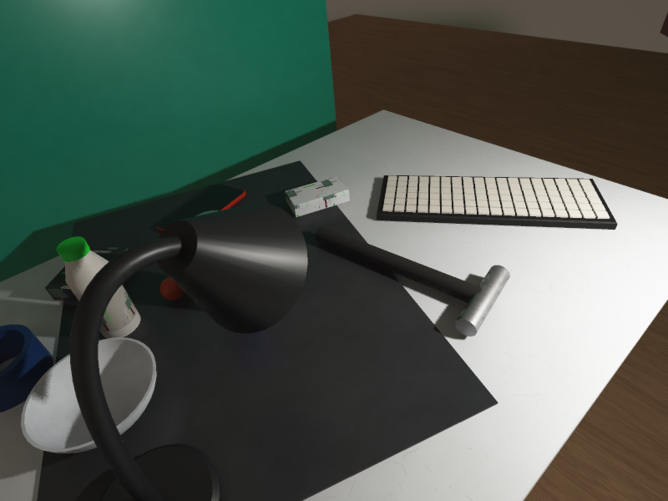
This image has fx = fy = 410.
Prompt: Can you tell how far the spot at pixel (564, 185) is from the camera? No need to be exact.
Response: Approx. 691 mm

Prompt: Along the viewing direction, how far away is the bottle located at (80, 275)? No need to be exact.
Response: Approx. 471 mm

Prompt: Give me the range from the camera to the box located at (316, 196). No need to be exact.
Response: Approx. 714 mm

Prompt: How much is the distance from the ball located at (170, 290) to the bowl located at (60, 407)? No need to be exact.
Response: Approx. 179 mm

Prompt: From this vantage point, how far off is the ball located at (170, 290)? No need to be exact.
Response: Approx. 561 mm

Prompt: How far does the bottle located at (80, 275) sit from the box located at (316, 196)? No need to be exact.
Response: Approx. 376 mm

